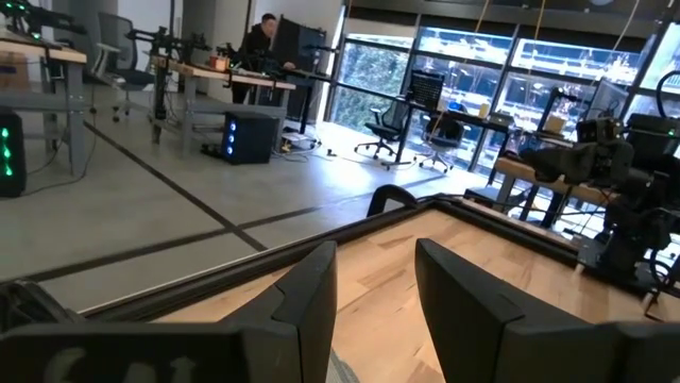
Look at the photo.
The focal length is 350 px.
The surface at (116, 117) appears at a camera distance of 12.6 ft.
The surface at (139, 48) appears at a camera distance of 12.5 ft.
The surface at (228, 119) appears at a camera distance of 10.8 ft.
